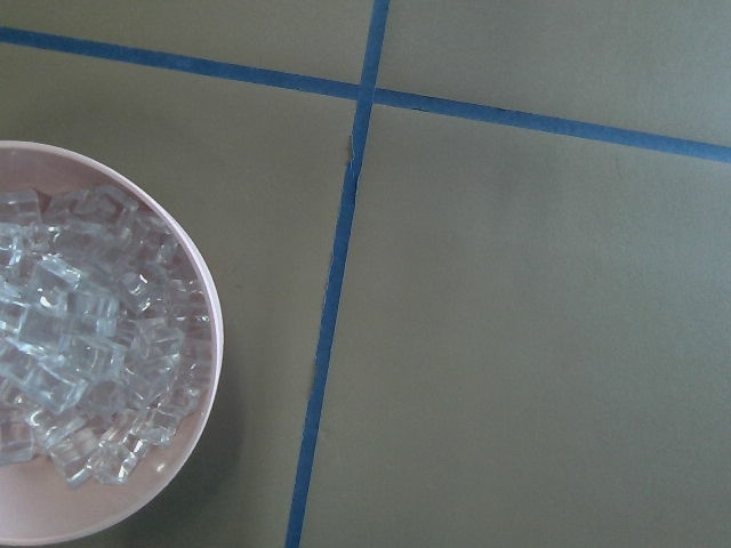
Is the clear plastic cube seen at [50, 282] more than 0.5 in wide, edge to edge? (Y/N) Y.
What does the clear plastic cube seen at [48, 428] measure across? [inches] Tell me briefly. Approximately 0.7 in.
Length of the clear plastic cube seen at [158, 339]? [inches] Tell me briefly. Probably 1.1 in.
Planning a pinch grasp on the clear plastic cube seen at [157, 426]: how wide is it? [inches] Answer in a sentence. I'd say 0.9 in.
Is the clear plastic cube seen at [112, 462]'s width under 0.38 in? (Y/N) N.
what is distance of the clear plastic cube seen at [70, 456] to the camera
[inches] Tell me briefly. Around 12.0 in.
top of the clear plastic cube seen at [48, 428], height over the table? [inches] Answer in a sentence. It reaches 2.2 in.
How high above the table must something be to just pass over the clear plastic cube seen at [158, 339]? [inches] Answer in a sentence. It reaches 2.1 in.
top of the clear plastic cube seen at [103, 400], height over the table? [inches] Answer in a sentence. Its top is 2.1 in up.
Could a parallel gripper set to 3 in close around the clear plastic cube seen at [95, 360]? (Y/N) Y.
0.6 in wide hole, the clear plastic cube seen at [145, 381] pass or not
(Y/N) N.
